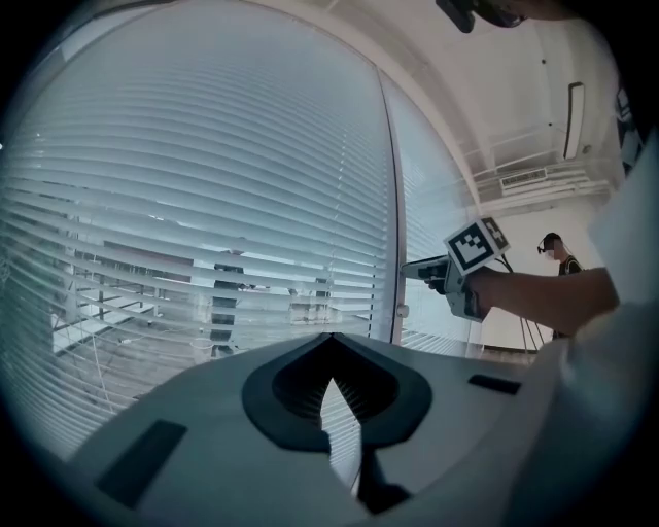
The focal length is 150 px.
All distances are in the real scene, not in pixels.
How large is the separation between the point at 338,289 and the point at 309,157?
0.239 m

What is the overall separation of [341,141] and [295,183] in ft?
0.571

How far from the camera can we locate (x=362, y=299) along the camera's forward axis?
0.288 meters

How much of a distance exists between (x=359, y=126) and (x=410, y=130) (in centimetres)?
42.5

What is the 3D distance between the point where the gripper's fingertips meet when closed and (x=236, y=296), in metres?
0.141

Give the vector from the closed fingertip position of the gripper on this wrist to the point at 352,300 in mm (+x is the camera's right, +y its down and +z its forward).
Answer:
(32, 15, 165)

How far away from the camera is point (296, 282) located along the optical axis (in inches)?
8.68

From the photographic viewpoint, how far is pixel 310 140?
24.8 cm

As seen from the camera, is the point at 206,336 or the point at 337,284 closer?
the point at 206,336

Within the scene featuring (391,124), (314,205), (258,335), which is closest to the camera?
(258,335)

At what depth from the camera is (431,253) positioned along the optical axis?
478 millimetres

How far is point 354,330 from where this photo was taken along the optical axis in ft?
0.893

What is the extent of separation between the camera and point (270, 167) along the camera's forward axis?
0.206m

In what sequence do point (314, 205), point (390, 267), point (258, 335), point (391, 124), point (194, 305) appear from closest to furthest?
point (194, 305), point (258, 335), point (314, 205), point (390, 267), point (391, 124)

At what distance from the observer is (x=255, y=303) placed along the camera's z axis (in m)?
0.187

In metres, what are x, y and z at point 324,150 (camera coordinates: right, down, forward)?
(-0.011, -0.218, 0.265)

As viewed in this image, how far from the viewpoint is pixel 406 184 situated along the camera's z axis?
0.420 m

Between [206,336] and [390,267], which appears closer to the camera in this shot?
[206,336]

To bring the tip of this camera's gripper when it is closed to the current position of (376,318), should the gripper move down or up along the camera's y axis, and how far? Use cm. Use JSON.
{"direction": "down", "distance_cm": 6.4}

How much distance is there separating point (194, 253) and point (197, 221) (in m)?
0.039

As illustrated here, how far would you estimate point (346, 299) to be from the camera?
0.267 metres

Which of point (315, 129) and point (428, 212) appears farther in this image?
point (428, 212)

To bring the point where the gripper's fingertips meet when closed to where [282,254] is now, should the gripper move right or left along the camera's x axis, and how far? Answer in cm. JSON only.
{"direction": "left", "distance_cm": 7.5}

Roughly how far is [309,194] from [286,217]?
60 millimetres

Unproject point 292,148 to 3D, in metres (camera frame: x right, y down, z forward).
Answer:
(-0.064, -0.195, 0.228)

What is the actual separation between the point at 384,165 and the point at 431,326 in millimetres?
535

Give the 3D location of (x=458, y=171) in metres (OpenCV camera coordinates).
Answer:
(1.208, -0.859, 1.090)
